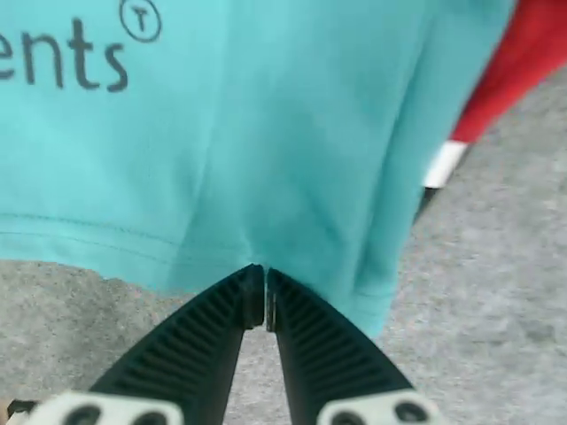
Query: Given pixel (319,383) and pixel (40,166), return the one closer to the camera.
Result: The nearer one is pixel (319,383).
Query: Estimate the depth separation of pixel (42,287) relative to pixel (300,46). Give it in millimetres.
Result: Just about 77 mm.
Query: depth from camera for pixel (403,391)
Give it in millimetres.
Result: That's 80 mm.
Query: Camera-to-pixel (133,49) range? Give it in millimetres.
Result: Depth: 133 mm.
Query: Tell me how far into the scene pixel (211,189) sits, measured from the camera. Give it in millimetres.
Result: Approximately 153 mm.
Query: Say how far pixel (42,287) is from pixel (300,46). Give it in millimetres.
Result: That's roughly 177 mm.
